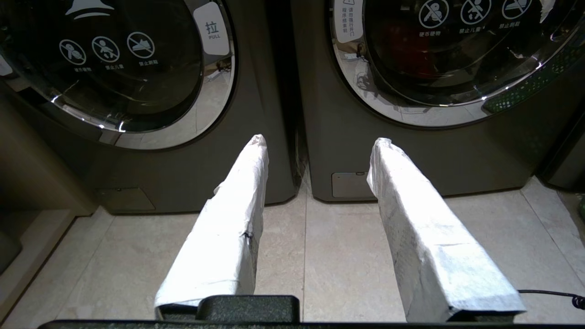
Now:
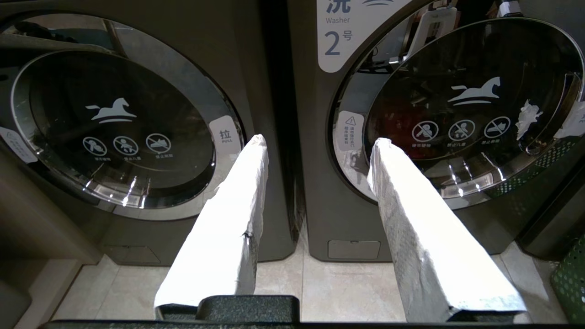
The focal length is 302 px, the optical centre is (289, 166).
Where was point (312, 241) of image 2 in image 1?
[314, 179]
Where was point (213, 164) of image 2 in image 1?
[201, 73]
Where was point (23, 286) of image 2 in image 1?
[15, 235]
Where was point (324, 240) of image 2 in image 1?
[328, 173]
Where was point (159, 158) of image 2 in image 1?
[143, 66]
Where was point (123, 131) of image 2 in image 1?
[101, 30]
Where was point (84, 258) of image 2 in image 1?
[77, 208]
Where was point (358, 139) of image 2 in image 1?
[358, 24]
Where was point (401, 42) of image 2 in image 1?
out of view
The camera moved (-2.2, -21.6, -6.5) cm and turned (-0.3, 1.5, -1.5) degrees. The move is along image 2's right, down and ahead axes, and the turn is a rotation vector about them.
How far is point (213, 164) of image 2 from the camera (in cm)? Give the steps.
Match in image 1: (201, 73)
Lens distortion: small
Without the rotation = (201, 73) rotated by (0.3, -1.5, 1.5) degrees = (195, 68)
Shift in y = 68 − 164 = -96 px
Pixels from centre = 68 − 166 = -98 px
Depth = (focal length × move down − pixels from centre × move ahead) / shift = (302 × (-21.6) − (-98) × (-6.5)) / (-96) = (-6523.2 − 637) / (-96) = -7160.2 / (-96) = 74.6 cm
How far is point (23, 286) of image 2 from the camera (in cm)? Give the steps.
Match in image 1: (15, 235)
Lens distortion: small
Without the rotation = (15, 235) rotated by (0.3, -1.5, 1.5) degrees = (-1, 228)
Shift in y = 228 − 286 = -58 px
Pixels from centre = 228 − 166 = 62 px
Depth = (focal length × move down − pixels from centre × move ahead) / shift = (302 × (-21.6) − 62 × (-6.5)) / (-58) = (-6523.2 − (-403)) / (-58) = -6120.2 / (-58) = 105.5 cm
